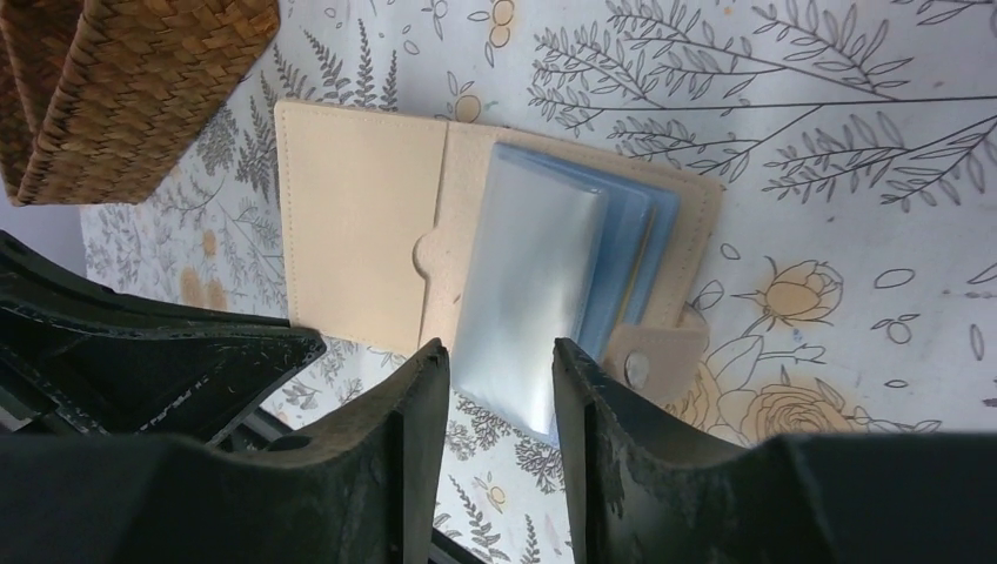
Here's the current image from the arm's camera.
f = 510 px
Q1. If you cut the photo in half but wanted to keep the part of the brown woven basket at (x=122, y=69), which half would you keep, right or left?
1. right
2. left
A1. 2

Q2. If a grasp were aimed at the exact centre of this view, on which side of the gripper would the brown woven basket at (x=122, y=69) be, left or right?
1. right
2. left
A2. 2

